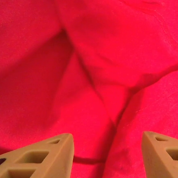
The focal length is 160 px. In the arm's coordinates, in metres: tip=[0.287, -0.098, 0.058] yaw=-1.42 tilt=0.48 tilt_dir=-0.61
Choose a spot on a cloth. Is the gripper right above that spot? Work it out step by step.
Cloth: pixel (110, 65)
Spot straight below the gripper: (90, 117)
Error right in the picture ~ 0.017 m
Error up in the picture ~ 0.043 m
Picture right, in the arm's axes = (cos(yaw), sin(yaw)) = (cos(-1.42), sin(-1.42)) = (0.150, -0.989)
Picture up, in the arm's axes = (-sin(yaw), cos(yaw)) = (0.989, 0.150)
Move = error right * picture right + error up * picture up = 0.017 * (0.150, -0.989) + 0.043 * (0.989, 0.150) = (0.045, -0.010) m
New position = tip + move = (0.287, -0.098) + (0.045, -0.010) = (0.332, -0.108) m
Distance to move = sqrt(0.045**2 + (-0.010)**2) = 0.046 m
Lined up (within 0.02 m)? 0.046 >= 0.02, so no
